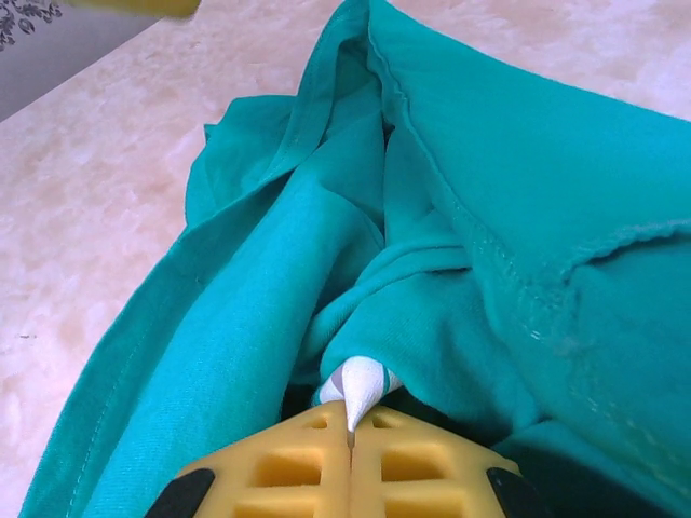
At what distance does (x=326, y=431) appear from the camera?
7.6cm

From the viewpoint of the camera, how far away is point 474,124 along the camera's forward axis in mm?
144

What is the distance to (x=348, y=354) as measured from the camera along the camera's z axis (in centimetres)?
8.9

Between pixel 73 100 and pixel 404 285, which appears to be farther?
pixel 73 100

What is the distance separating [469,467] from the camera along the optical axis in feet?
0.210

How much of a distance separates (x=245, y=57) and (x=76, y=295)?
0.251 m

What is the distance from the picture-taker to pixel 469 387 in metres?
0.091

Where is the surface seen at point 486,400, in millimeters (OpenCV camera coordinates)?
(30, 30, 92)

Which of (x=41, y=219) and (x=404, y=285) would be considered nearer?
(x=404, y=285)

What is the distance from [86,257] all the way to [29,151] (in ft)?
0.604

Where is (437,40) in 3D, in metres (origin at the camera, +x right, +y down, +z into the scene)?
(0.044, -0.106, 0.201)

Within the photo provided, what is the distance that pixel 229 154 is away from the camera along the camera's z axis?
0.248 metres

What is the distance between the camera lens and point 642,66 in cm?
24.8

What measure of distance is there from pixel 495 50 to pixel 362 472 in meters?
0.309

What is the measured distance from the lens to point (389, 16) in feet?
0.750

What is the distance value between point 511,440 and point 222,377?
0.214 feet

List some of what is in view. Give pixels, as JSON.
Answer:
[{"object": "shirt", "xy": [518, 162]}]

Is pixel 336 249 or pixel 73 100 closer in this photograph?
pixel 336 249
